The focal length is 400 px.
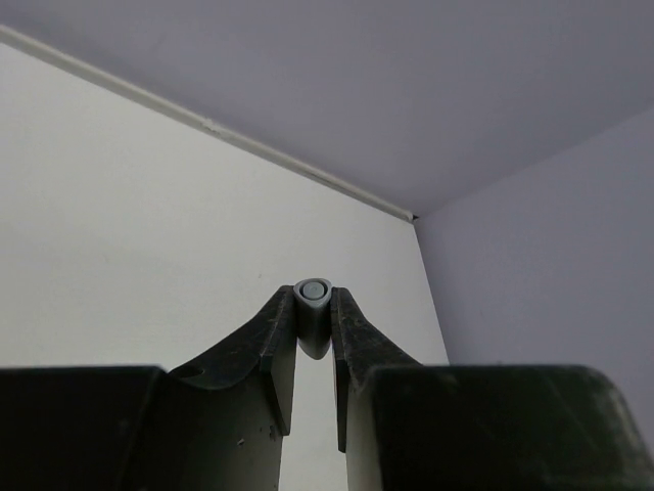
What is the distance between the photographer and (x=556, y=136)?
2.332ft

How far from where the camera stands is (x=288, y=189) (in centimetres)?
62.0

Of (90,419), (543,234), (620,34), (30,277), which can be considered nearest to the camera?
(90,419)

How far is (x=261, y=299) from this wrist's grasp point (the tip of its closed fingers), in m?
0.36

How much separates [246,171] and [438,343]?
492mm

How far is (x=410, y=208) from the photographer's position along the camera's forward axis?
0.90 meters

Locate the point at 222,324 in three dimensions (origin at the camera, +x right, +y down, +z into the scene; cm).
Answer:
(-11.9, 8.1, 44.0)

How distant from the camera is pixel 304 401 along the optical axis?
1.583ft

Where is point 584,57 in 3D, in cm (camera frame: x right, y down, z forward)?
(34.7, -26.4, 54.0)

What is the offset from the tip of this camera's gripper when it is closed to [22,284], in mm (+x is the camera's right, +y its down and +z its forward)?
(-240, 11, 167)

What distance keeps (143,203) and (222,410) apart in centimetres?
42.7

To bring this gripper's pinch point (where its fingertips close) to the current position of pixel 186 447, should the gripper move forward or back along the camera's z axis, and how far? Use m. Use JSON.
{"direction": "back", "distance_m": 0.105}

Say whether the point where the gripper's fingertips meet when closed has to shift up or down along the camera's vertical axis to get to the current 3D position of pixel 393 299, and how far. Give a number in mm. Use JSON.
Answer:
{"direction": "down", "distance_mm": 70}

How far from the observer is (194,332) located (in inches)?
16.19

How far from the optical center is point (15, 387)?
0.03 meters

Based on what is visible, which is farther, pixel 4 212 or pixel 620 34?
pixel 620 34

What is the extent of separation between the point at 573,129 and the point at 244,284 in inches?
24.73

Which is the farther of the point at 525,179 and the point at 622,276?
the point at 525,179

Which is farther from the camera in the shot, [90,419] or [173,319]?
[173,319]

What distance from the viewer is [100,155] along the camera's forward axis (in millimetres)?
409

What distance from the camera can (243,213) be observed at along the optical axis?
52.8 cm

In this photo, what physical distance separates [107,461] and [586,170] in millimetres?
866

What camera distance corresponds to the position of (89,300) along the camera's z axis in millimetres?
349

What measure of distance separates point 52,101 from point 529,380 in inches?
19.30

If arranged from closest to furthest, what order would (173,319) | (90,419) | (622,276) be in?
(90,419), (173,319), (622,276)

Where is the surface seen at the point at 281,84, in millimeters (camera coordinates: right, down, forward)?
(-63, -215, 514)
